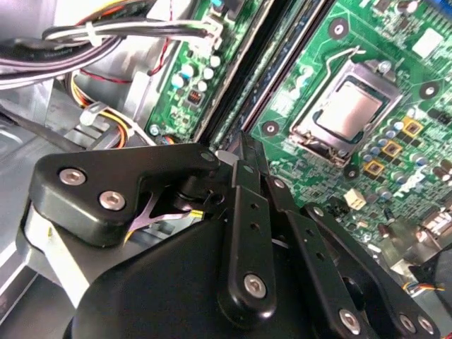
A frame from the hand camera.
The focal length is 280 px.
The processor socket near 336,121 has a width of 66 mm.
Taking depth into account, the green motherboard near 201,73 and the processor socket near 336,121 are 97 mm apart.
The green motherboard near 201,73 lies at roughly 181 mm from the camera.
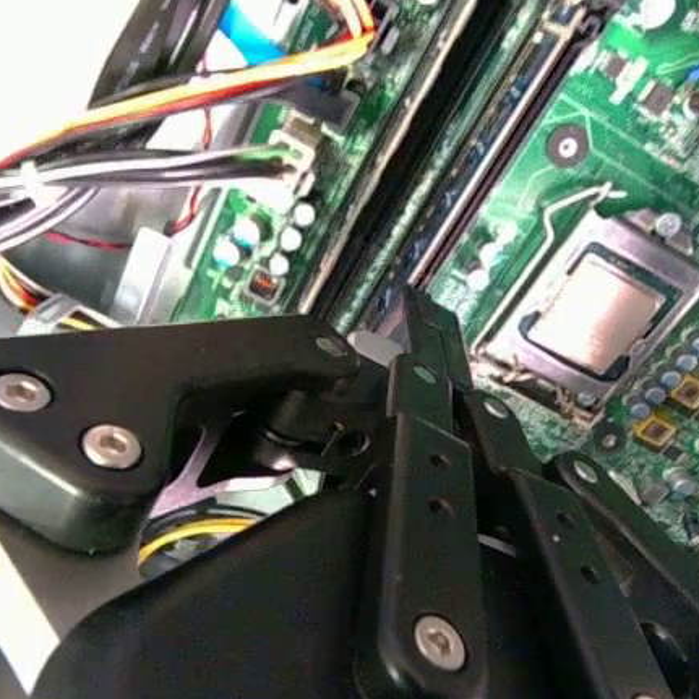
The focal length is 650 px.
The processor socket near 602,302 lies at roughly 199 mm from the camera.
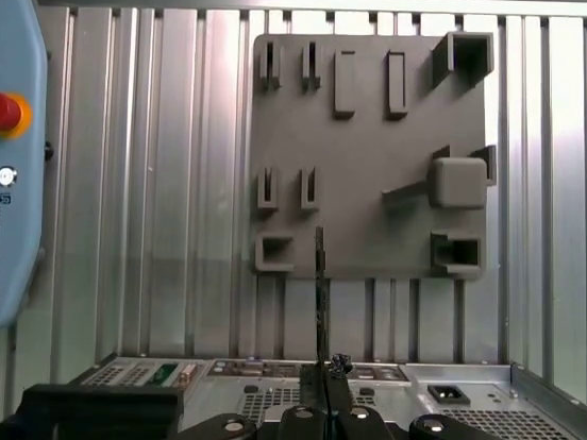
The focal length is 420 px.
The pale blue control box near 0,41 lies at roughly 340 mm from the camera.
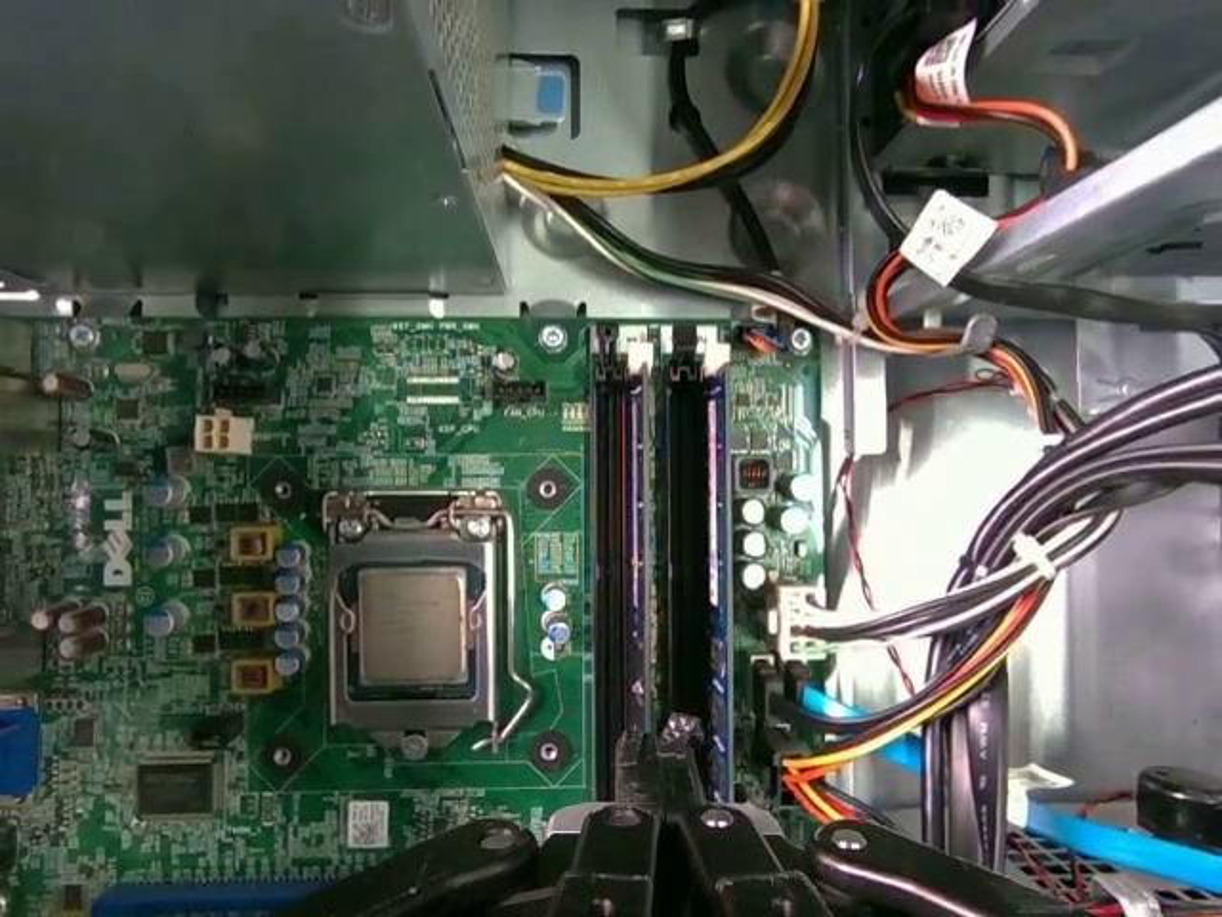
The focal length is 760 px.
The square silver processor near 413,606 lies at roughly 210 mm from the camera.
